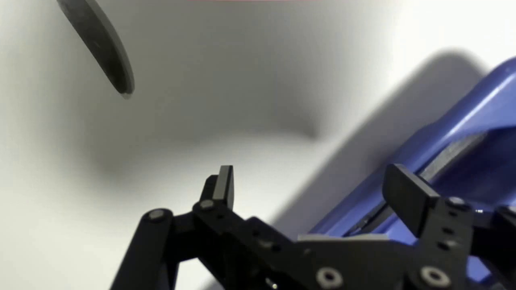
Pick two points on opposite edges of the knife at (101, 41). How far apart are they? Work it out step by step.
True span ≈ 2.5 cm
Endpoints: (90, 50), (116, 32)
Span in the image = √((116 − 90)² + (50 − 32)²) = 32 px
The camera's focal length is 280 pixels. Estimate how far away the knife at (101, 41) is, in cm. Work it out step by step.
Depth = focal length × true span / span in the image = 280 × 2.5 / 32 = 21.9 cm
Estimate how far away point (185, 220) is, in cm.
11.5
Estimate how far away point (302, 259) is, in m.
0.08
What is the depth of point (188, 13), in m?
0.19
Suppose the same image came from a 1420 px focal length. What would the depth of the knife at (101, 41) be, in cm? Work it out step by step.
Depth = focal length × true span / span in the image = 1420 × 2.5 / 32 = 110.9 cm
